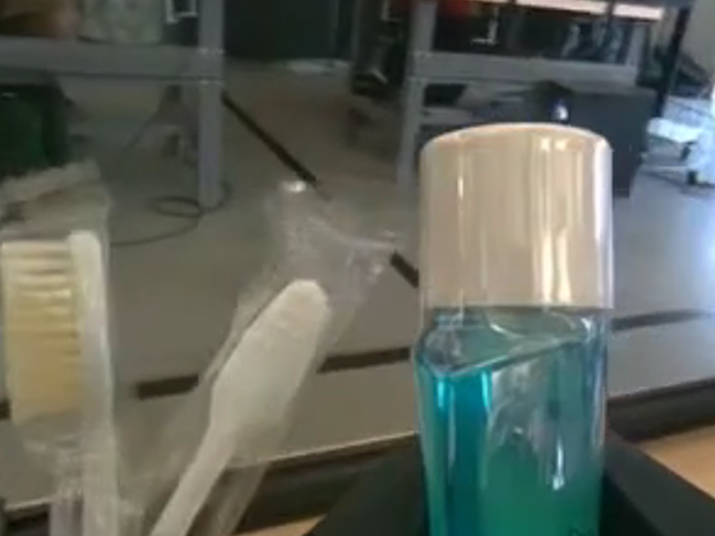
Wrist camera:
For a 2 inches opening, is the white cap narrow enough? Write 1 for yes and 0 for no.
1
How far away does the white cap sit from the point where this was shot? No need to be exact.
3 inches
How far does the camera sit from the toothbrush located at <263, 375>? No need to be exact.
6 inches
